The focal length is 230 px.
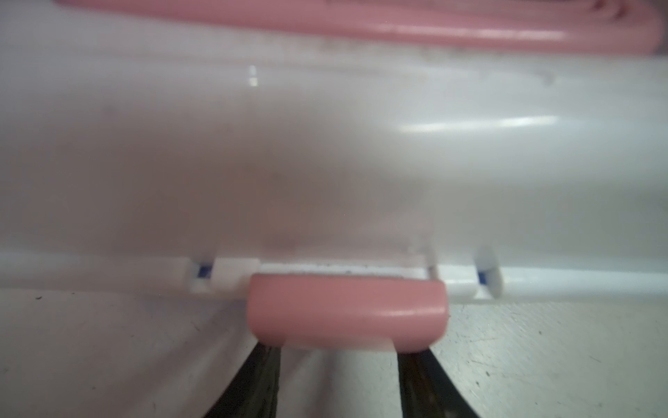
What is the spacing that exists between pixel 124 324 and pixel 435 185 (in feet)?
0.550

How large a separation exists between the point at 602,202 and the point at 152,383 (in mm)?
181

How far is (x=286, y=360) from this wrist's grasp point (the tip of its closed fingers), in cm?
2.6

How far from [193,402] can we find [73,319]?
3.11 inches

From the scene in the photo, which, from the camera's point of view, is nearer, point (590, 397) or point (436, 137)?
point (436, 137)

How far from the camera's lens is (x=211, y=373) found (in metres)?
0.119

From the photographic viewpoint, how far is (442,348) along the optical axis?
130 mm

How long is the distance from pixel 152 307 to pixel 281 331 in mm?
113

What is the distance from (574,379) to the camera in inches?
4.97

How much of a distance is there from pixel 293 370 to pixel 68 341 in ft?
0.386

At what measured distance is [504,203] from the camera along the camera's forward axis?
1.94 inches

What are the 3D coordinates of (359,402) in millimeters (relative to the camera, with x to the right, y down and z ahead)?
(12, 93, 118)

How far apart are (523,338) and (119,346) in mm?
220

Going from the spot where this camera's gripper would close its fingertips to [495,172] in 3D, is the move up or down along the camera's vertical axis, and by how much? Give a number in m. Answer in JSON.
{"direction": "up", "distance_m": 0.057}

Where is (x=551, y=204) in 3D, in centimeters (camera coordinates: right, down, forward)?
(4.5, 0.0, 4.9)

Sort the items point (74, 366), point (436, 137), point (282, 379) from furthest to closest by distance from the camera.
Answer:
point (74, 366), point (282, 379), point (436, 137)

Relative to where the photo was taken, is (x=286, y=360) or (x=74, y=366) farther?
(x=74, y=366)

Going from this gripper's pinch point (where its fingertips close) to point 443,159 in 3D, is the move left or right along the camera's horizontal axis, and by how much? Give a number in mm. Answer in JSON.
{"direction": "right", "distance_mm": 21}

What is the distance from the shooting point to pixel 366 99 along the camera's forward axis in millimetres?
43

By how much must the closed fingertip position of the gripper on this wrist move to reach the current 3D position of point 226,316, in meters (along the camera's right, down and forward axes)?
(-0.060, 0.007, 0.036)

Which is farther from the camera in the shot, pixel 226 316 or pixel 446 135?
pixel 226 316

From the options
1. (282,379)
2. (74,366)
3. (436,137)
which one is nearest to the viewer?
(436,137)

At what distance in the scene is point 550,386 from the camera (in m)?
0.124

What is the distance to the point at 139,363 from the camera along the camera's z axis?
0.390 ft

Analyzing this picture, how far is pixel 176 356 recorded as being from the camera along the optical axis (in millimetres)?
121

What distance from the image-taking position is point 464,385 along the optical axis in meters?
0.123

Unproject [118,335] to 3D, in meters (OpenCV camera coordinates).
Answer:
(-0.115, 0.064, 0.123)
